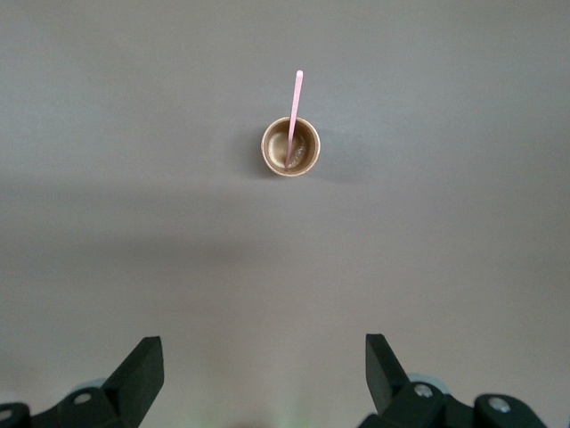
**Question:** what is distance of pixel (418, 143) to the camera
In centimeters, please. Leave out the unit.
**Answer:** 59.8

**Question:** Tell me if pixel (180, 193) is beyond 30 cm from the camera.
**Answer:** yes

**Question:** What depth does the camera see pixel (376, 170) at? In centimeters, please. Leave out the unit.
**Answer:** 60.5

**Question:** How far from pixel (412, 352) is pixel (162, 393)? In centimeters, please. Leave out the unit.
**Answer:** 49.6

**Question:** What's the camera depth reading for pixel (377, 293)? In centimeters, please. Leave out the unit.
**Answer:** 64.6

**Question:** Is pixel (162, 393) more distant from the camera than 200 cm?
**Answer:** no

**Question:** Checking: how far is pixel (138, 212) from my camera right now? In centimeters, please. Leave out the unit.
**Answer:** 60.4

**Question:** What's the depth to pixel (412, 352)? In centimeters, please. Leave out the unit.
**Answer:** 67.1

